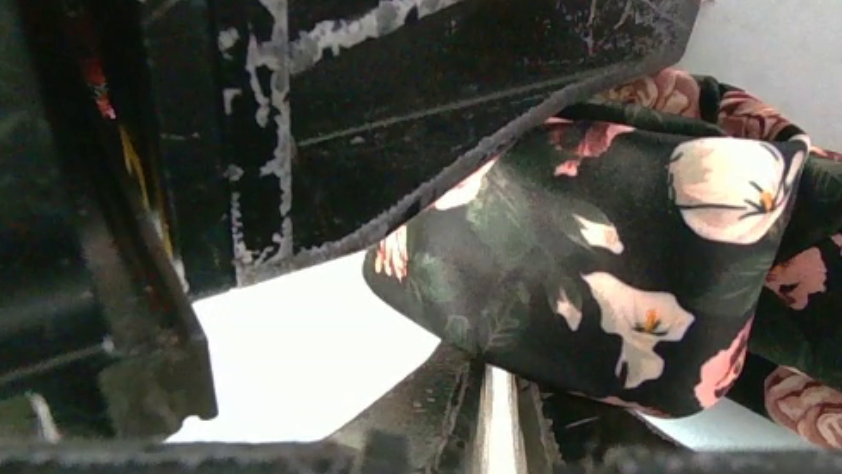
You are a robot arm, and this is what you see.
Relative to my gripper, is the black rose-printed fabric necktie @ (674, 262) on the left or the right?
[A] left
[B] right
[B]
